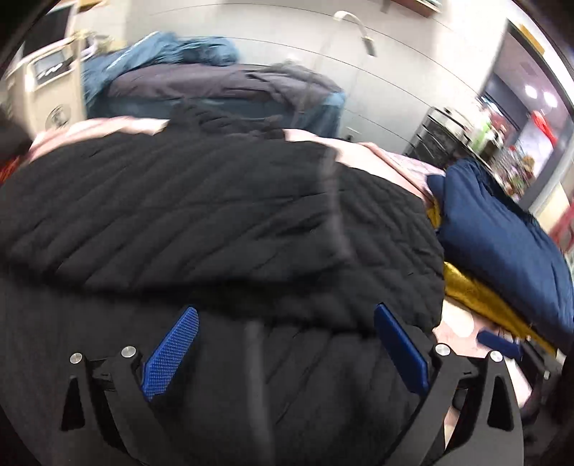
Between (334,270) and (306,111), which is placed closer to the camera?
(334,270)

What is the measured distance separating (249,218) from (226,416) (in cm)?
13.6

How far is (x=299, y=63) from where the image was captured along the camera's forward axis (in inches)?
41.85

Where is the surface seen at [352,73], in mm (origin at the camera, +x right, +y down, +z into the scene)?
(406, -1020, 1009)

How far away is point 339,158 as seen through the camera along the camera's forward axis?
417mm

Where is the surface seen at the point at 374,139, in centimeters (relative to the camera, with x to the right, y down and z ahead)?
(58.3, -66.8, 125.1)

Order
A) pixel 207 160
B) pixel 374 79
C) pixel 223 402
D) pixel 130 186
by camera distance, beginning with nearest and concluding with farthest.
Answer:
1. pixel 223 402
2. pixel 130 186
3. pixel 207 160
4. pixel 374 79

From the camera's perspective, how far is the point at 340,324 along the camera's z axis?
16.1 centimetres

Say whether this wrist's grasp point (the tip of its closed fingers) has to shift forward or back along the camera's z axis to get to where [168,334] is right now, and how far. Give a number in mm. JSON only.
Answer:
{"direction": "back", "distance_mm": 50}

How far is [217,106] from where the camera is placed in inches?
28.47

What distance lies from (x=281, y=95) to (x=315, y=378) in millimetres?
796

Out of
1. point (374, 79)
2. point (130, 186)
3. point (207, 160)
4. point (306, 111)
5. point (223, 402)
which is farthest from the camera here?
point (374, 79)

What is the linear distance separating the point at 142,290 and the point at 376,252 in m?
0.194

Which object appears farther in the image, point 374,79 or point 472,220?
point 374,79

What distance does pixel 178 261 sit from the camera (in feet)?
0.443

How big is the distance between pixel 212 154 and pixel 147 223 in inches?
3.22

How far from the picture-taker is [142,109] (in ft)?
2.578

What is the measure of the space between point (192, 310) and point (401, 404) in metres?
0.167

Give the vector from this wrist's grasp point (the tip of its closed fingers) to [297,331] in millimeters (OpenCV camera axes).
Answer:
(9, 33, 25)

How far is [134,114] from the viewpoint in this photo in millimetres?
813

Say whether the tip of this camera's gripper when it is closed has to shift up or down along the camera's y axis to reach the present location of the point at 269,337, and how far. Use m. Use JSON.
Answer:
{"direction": "down", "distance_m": 0.034}

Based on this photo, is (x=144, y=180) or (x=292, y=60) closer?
(x=144, y=180)

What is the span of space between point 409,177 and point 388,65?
3.486ft

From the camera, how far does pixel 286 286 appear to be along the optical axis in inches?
6.19

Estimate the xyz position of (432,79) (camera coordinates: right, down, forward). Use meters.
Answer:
(0.874, -0.963, 0.818)

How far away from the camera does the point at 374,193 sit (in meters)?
0.228

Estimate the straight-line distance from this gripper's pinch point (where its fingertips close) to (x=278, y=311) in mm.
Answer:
31
